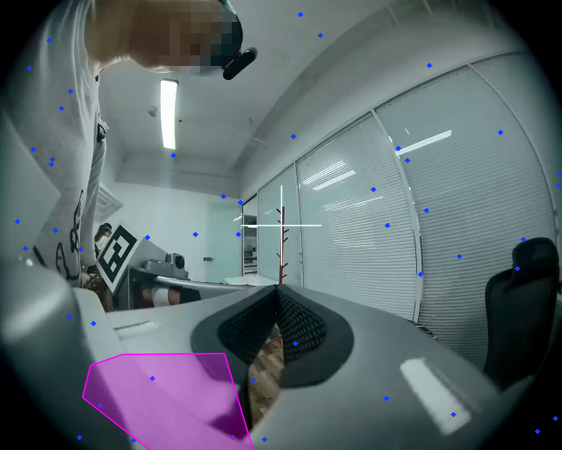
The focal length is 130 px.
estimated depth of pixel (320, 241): 136 centimetres
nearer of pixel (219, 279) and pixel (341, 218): pixel (341, 218)
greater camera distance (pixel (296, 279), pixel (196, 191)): pixel (196, 191)
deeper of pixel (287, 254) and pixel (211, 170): pixel (211, 170)
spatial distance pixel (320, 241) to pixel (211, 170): 342 centimetres
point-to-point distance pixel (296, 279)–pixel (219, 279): 228 centimetres
